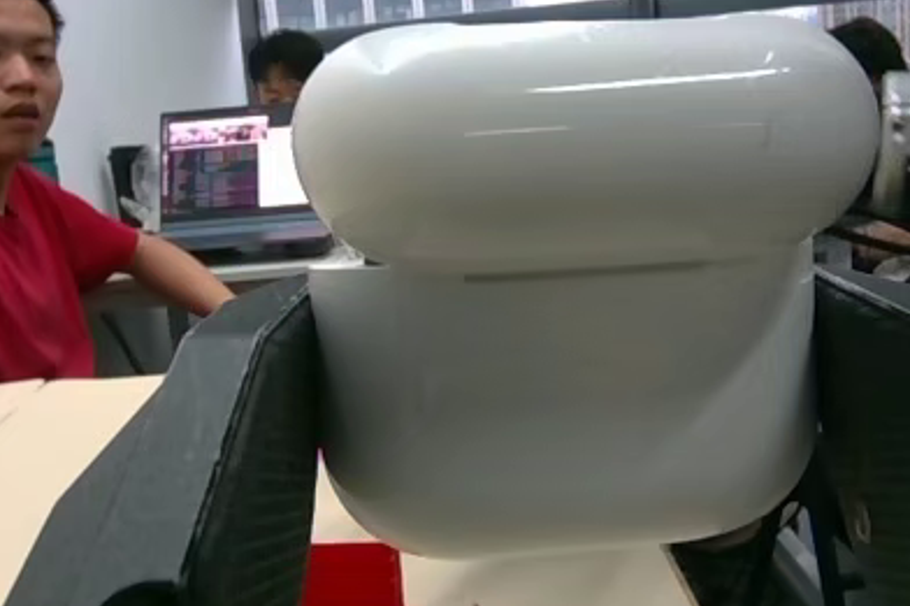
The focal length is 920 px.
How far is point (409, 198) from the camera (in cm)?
8.0
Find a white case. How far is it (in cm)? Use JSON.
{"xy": [583, 275], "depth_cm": 8.6}
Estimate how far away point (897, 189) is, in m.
0.379
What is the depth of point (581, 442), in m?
0.089
